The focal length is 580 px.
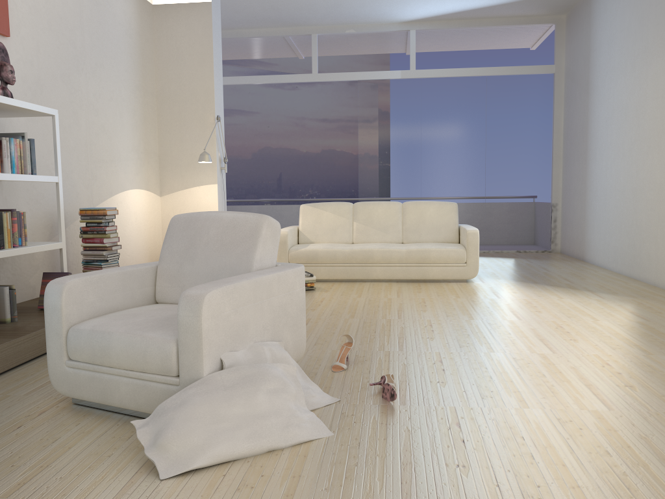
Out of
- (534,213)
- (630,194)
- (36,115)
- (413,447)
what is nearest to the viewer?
(413,447)

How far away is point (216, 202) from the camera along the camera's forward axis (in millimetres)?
6863

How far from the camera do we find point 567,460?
2.02 metres

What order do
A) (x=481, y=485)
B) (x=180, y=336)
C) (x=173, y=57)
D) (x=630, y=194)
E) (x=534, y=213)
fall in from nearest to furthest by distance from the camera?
(x=481, y=485) < (x=180, y=336) < (x=630, y=194) < (x=173, y=57) < (x=534, y=213)

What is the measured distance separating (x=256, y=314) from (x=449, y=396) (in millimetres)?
971

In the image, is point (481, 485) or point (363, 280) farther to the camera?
point (363, 280)

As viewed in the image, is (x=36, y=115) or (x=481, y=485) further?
(x=36, y=115)

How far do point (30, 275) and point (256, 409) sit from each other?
3.10m

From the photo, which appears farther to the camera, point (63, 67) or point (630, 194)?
point (630, 194)

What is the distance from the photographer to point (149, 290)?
9.98ft

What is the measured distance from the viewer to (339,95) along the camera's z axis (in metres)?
15.3

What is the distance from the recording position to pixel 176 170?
6.88 metres

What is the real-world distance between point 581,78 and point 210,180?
5.22m

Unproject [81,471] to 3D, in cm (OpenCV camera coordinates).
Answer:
(-86, 76, 198)

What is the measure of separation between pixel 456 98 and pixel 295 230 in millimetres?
3905

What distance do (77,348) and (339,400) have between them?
3.90 feet

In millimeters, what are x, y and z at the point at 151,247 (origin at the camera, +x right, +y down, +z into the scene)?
(-2096, -19, 6675)

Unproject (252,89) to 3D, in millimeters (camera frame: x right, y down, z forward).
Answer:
(-1935, -3861, 13891)

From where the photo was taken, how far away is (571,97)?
330 inches

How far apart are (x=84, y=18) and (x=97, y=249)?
2.17m

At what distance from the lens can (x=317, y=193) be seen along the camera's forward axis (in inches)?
596

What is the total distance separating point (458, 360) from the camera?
10.6 ft

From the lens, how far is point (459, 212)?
9122 millimetres
